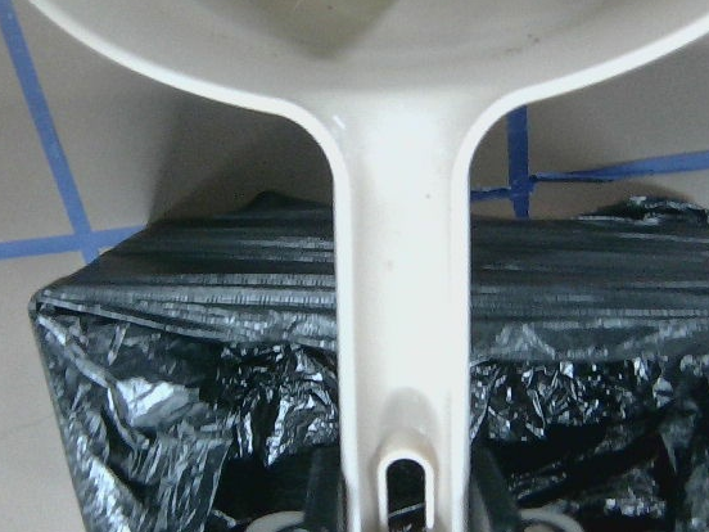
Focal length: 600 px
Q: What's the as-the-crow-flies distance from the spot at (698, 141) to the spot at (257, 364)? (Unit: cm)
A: 24.3 centimetres
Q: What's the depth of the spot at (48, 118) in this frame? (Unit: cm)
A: 30.3 centimetres
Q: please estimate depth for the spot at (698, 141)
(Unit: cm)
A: 29.4 centimetres
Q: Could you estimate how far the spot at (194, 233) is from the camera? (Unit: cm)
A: 27.1 centimetres
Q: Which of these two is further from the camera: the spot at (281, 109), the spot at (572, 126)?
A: the spot at (572, 126)
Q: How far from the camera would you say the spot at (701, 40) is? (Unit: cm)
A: 27.6 centimetres
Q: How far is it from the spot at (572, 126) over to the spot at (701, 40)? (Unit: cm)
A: 6.7 centimetres
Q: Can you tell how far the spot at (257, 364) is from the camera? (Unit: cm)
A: 28.8 centimetres
